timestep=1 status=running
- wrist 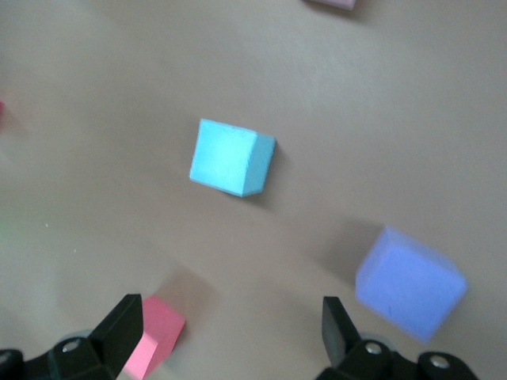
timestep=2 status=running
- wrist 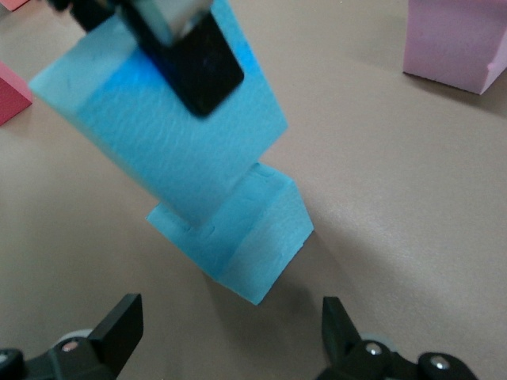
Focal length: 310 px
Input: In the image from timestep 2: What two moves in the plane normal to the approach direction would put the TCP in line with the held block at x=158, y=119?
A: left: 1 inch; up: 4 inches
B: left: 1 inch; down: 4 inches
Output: A: left: 1 inch; up: 4 inches
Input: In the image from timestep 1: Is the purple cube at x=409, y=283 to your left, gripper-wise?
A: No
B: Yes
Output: A: No
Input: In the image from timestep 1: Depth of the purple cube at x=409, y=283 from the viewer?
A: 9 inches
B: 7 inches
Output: A: 9 inches
